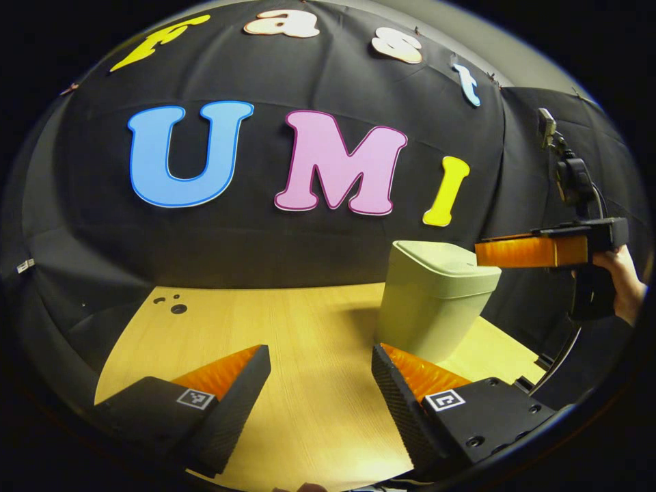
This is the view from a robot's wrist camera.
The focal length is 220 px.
The distance between the camera and the wooden table @ (292,321) comes out to 22 in.
The Euclidean distance from the pale green desktop bin @ (431,308) to the wooden table @ (292,321) measures 15 in.
The spot at (210,343) sits 16 in from the camera.
Relative to the camera, the pale green desktop bin @ (431,308) sits at a depth of 13 in.
The distance from the camera to the spot at (399,272) is 17 in.
From the camera's viewpoint, the closer of the spot at (348,210) and the spot at (456,301) is the spot at (456,301).
The range from the camera to the spot at (170,270) is 22 in.
The spot at (235,341) has a depth from the camera of 18 in.
